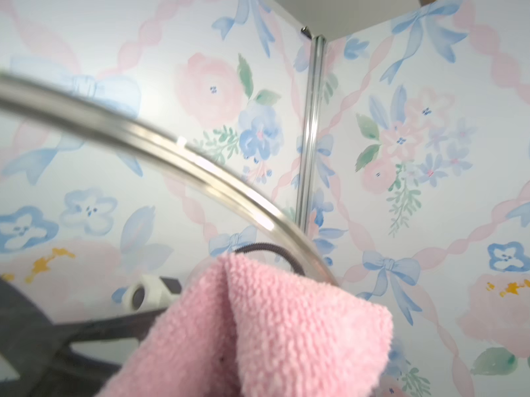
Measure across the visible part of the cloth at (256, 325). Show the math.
True span: about 7.6 cm
Opposite edges: (153, 325), (393, 325)
Apparent span = 393 - 153 = 240 px
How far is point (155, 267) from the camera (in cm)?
45.4
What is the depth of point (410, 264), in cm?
55.3
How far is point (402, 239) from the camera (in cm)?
56.2
